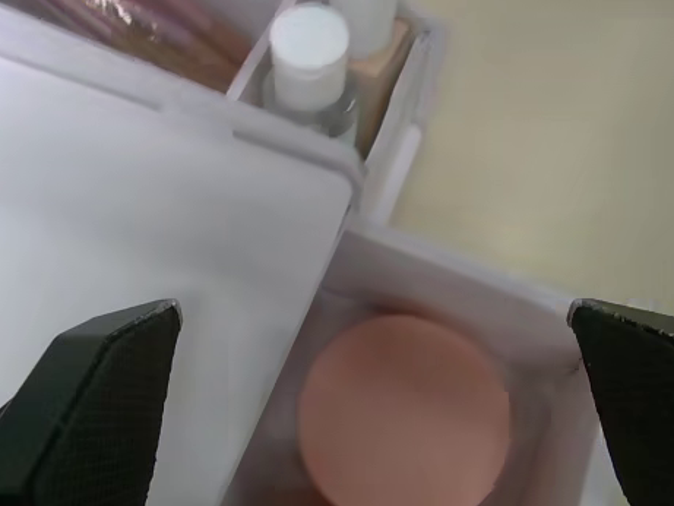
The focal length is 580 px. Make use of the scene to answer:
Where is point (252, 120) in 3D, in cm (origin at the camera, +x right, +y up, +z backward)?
(-1.9, 3.0, -13.1)

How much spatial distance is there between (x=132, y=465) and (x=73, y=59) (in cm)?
9.7

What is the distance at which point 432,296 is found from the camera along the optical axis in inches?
5.79

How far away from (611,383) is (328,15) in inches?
4.84

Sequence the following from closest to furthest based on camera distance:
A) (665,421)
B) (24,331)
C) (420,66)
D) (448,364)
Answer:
(665,421) → (24,331) → (448,364) → (420,66)

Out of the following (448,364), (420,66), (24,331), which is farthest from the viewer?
(420,66)

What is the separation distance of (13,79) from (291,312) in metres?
0.089

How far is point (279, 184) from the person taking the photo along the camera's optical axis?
13.1 centimetres

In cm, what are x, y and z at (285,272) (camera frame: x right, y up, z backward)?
(-1.1, -0.4, -12.3)

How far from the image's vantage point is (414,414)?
0.452ft

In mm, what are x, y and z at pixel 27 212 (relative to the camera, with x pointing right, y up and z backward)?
(-68, 9, -124)

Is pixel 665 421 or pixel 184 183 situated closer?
pixel 665 421

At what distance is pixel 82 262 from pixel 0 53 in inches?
2.37

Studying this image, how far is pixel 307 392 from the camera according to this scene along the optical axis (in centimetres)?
13.8

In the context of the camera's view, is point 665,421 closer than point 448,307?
Yes

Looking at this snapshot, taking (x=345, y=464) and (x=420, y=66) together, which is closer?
(x=345, y=464)

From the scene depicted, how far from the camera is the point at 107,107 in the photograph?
134 millimetres

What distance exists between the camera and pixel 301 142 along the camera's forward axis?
131 millimetres

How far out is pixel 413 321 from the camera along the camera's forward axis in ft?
0.490

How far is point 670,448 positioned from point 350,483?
0.074 metres

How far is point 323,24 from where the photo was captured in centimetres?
16.1

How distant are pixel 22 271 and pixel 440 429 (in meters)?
0.100

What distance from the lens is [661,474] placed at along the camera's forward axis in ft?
0.240
